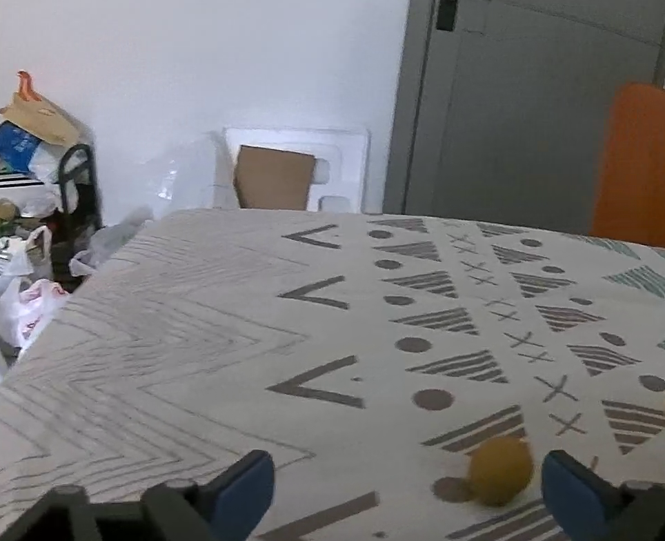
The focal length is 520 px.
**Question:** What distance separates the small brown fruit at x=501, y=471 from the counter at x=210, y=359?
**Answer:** Roughly 15 cm in a straight line.

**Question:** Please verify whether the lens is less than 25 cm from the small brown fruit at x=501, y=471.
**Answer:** yep

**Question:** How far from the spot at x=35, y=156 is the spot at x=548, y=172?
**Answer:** Estimated: 163 cm.

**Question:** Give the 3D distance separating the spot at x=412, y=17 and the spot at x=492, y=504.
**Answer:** Looks like 148 cm.

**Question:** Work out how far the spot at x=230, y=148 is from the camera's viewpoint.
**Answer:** 158 cm.

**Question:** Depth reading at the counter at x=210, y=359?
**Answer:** Somewhere near 25 cm.

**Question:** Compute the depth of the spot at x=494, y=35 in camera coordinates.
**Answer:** Around 139 cm.

